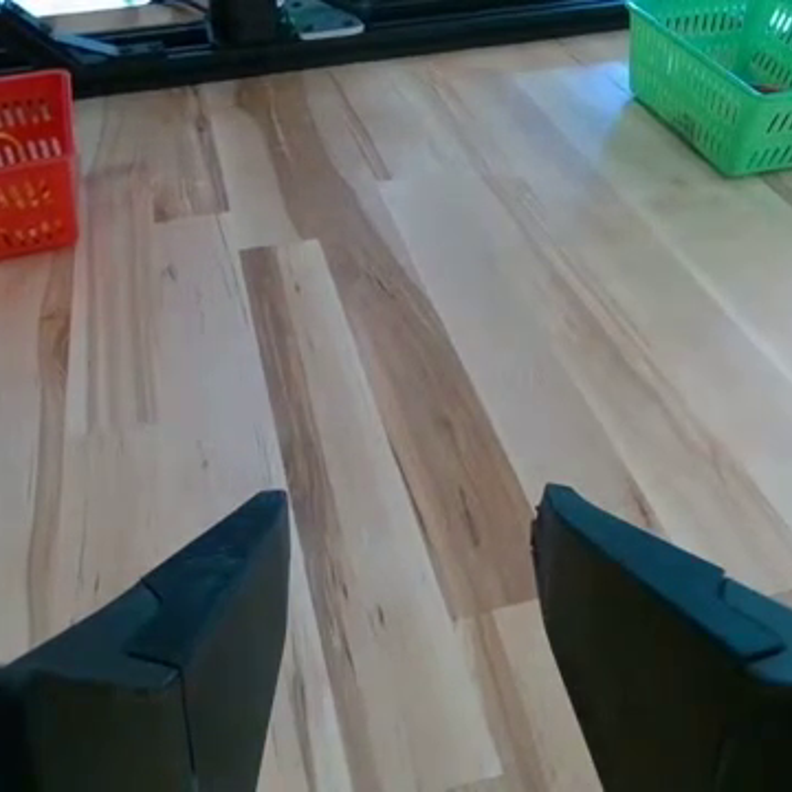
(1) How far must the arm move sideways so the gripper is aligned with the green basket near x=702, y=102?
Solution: Just about 198 mm to the right.
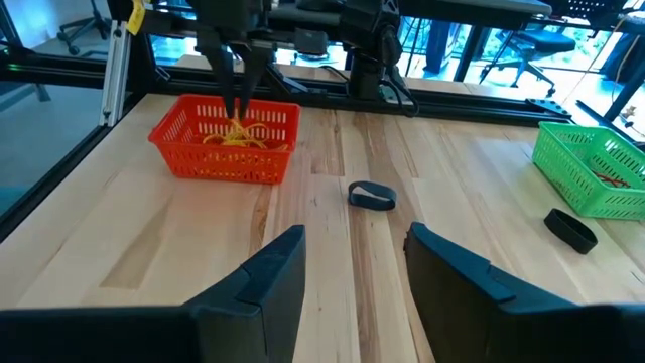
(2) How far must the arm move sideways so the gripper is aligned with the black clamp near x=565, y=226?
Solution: Just about 253 mm to the right.
